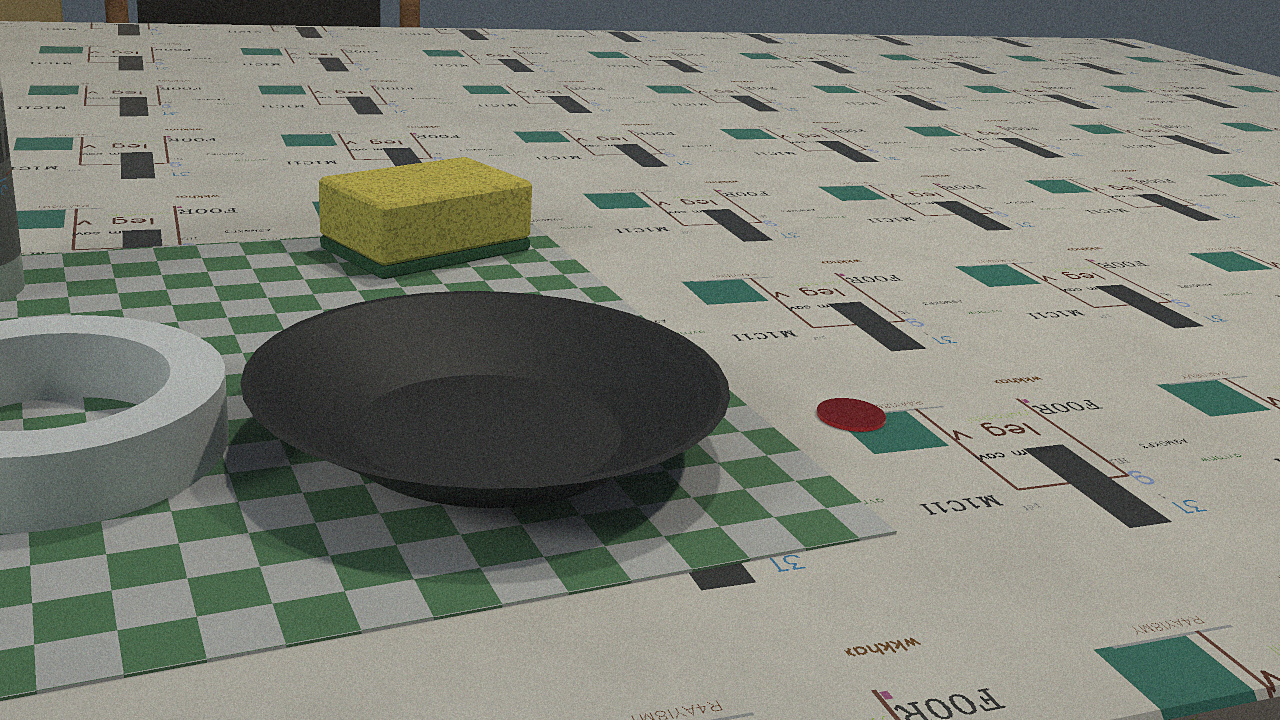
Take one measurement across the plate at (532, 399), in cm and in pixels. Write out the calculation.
Actual span ≈ 15.5 cm
Edge pixels: (243, 399), (729, 399)
Span in the image = 729 − 243 = 486 px
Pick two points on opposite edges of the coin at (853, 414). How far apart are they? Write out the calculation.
Actual span ≈ 2.5 cm
Edge pixels: (817, 409), (885, 420)
Span in the image = √((885 − 817)² + (420 − 409)²) = 69 px
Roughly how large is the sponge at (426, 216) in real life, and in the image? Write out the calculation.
Actual span ≈ 9.9 cm
Edge pixels: (321, 232), (531, 202)
Span in the image = √((531 − 321)² + (232 − 202)²) = 212 px
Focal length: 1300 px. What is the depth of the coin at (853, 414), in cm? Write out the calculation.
Depth = focal length × actual span ÷ span in the image = 1300 × 2.5 ÷ 69 = 47.1 cm
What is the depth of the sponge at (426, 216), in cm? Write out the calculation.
Depth = focal length × actual span ÷ span in the image = 1300 × 9.9 ÷ 212 = 60.7 cm
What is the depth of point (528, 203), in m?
0.629
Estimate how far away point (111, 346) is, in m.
0.446
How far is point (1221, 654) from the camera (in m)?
0.359
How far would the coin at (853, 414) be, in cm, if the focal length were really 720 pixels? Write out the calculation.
Depth = focal length × actual span ÷ span in the image = 720 × 2.5 ÷ 69 = 26.1 cm
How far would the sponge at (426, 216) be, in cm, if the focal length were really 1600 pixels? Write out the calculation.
Depth = focal length × actual span ÷ span in the image = 1600 × 9.9 ÷ 212 = 74.7 cm
